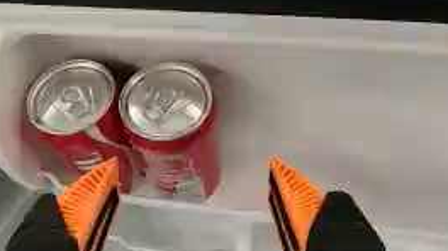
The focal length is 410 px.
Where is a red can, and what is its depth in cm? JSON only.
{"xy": [167, 102], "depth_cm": 23.4}
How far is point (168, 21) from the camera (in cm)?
21.5
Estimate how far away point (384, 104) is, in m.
0.242
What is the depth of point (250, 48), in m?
0.224
